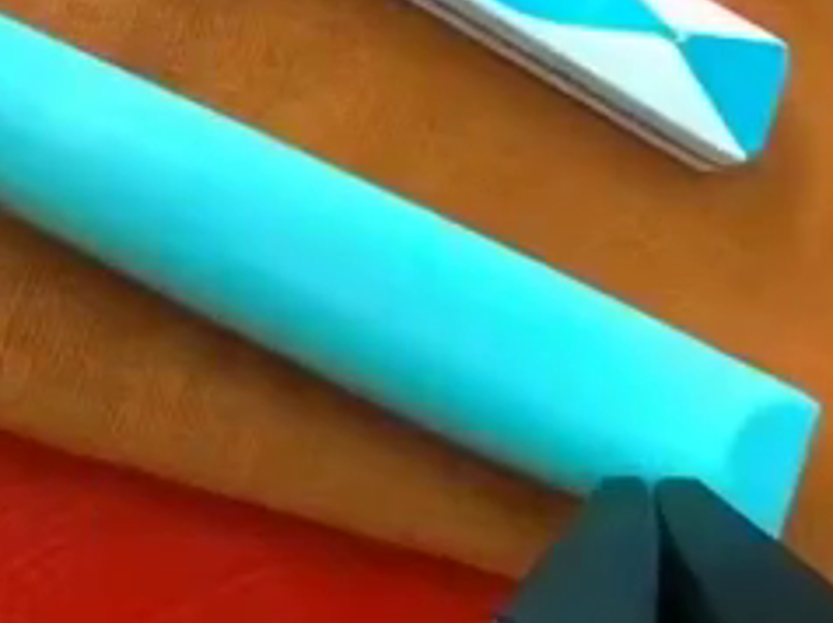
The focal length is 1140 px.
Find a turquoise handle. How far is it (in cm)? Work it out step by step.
Location: (355, 281)
Endpoints: (146, 280), (224, 119)
Apparent size = √((224 − 146)² + (280 − 119)²) = 179 px
Actual size ≈ 1.7 cm
Depth = focal length × actual size ÷ apparent size = 1140 × 1.7 ÷ 179 = 10.8 cm
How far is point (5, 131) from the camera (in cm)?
10.1
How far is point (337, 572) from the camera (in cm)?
11.9
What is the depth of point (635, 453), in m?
0.114
